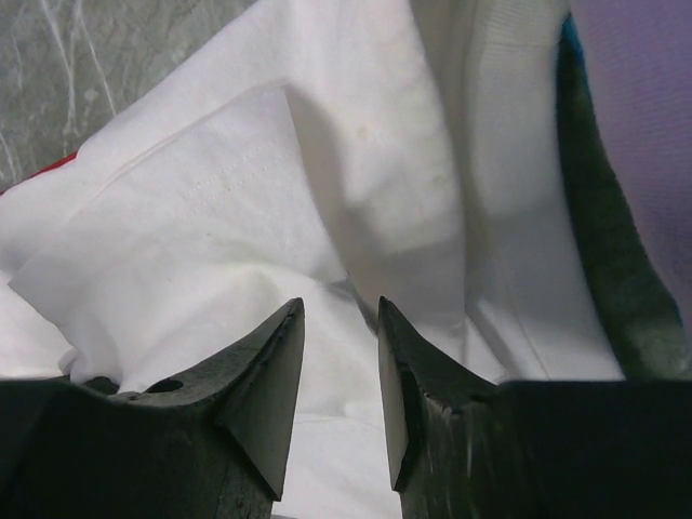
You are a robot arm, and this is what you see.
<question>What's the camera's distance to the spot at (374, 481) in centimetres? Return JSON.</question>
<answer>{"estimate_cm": 21.7}</answer>
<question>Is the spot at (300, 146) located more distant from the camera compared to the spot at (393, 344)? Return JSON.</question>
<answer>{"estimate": true}</answer>
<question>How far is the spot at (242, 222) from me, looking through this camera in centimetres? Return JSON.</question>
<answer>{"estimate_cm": 16.1}</answer>
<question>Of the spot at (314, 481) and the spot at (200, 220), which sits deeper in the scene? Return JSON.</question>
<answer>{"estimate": "spot at (314, 481)"}</answer>
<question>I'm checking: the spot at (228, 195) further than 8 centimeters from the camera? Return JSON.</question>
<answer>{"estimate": true}</answer>
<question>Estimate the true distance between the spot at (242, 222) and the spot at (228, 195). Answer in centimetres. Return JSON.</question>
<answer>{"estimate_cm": 1.1}</answer>
